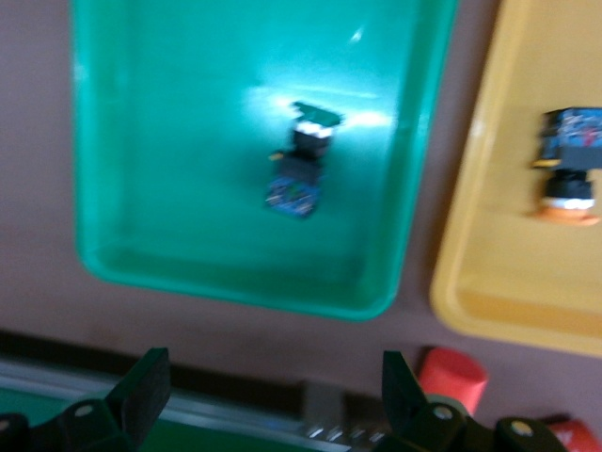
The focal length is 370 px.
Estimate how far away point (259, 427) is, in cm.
26.8
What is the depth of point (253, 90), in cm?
27.3
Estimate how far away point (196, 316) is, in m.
0.319
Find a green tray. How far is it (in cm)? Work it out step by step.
Pixel: (189, 84)
Opposite edges: (76, 160), (422, 160)
Apparent span = 422 - 76 = 346 px
Real span ≈ 25.6 cm
Depth = focal length · real span / apparent span = 370 · 25.6 / 346 = 27.4 cm
